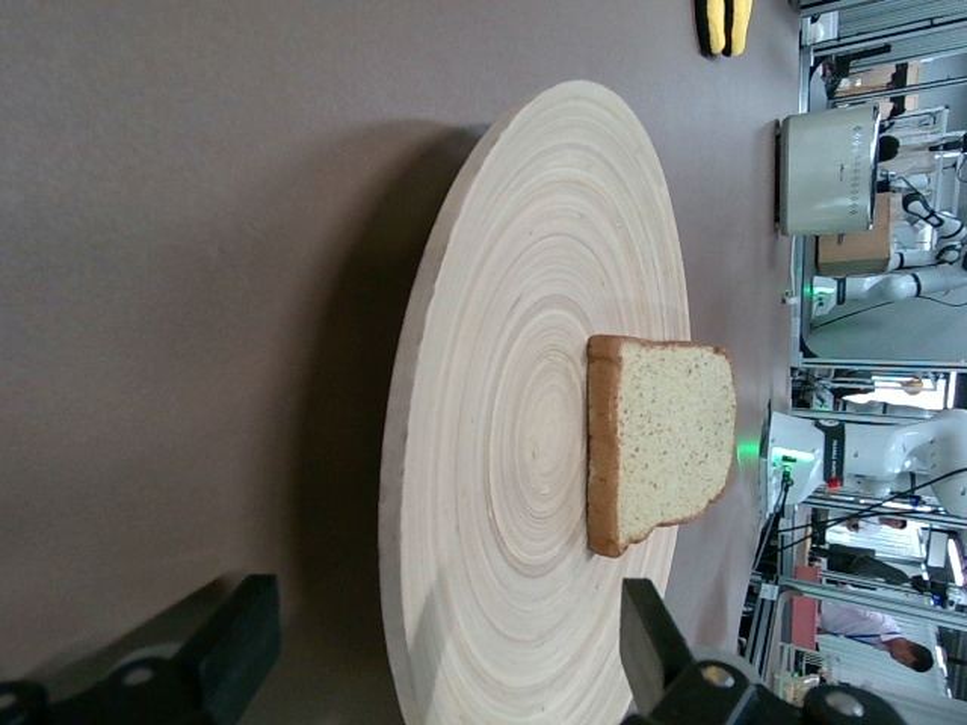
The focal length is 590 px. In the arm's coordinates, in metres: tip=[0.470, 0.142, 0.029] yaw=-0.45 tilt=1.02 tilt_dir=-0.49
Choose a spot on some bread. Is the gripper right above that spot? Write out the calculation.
Bread: at (659, 396)
Where the gripper would land: (427, 582)
Error right in the image ≈ 0.198 m
Error up in the image ≈ 0.025 m
Image right, in the arm's axes = (cos(yaw), sin(yaw)) = (cos(-0.45), sin(-0.45)) = (0.900, -0.435)
Image up, in the arm's axes = (-sin(yaw), cos(yaw)) = (0.435, 0.900)
Move = error right × image right + error up × image up = 0.198 × (0.900, -0.435) + 0.025 × (0.435, 0.900) = (0.189, -0.064) m
Target = tip + move = (0.470, 0.142) + (0.189, -0.064) = (0.659, 0.078) m
Distance to move = √(0.189² + (-0.064)²) = 0.200 m
Lined up (within 0.02 m)? 0.200 ≥ 0.02, so no
